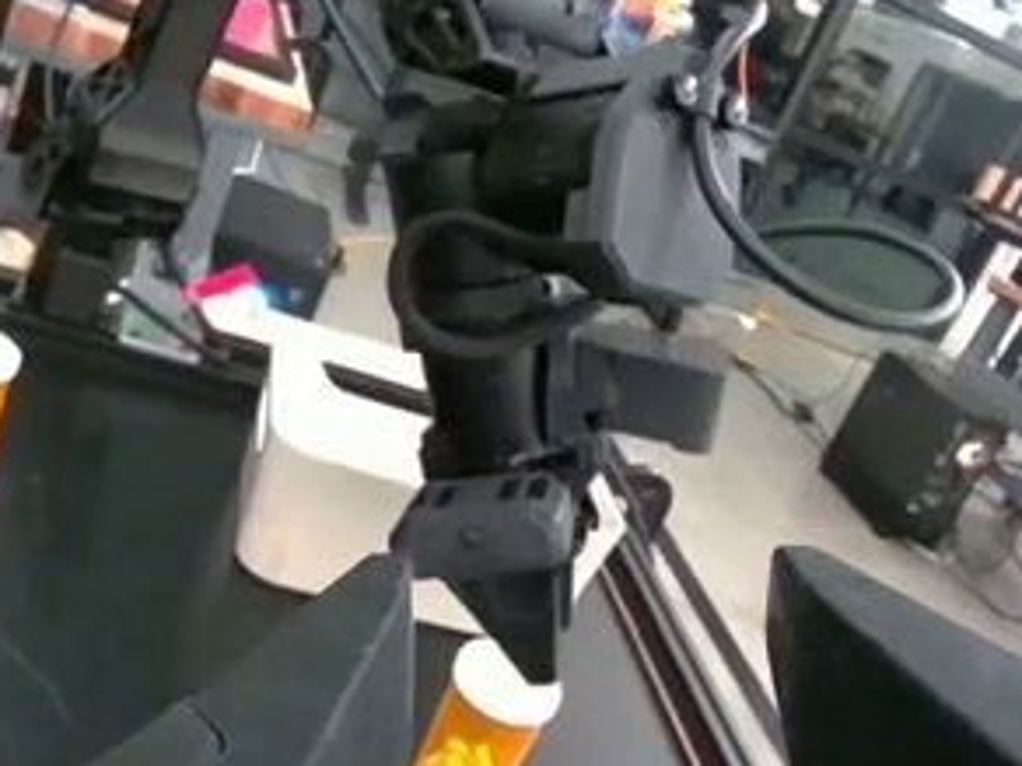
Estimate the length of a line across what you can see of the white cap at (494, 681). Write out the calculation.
True size ~ 4.7 cm
Opposite edges: (456, 656), (552, 720)
Size in pixels = sqrt((552 - 456)**2 + (720 - 656)**2) = 115 px
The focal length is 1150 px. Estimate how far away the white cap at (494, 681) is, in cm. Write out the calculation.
Distance = focal length * true size / size in pixels = 1150 * 4.7 / 115 = 47.0 cm
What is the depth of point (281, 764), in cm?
6.6
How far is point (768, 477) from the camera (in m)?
3.70
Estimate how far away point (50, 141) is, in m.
0.65
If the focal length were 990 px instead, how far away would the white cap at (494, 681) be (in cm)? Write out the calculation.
Distance = focal length * true size / size in pixels = 990 * 4.7 / 115 = 40.5 cm
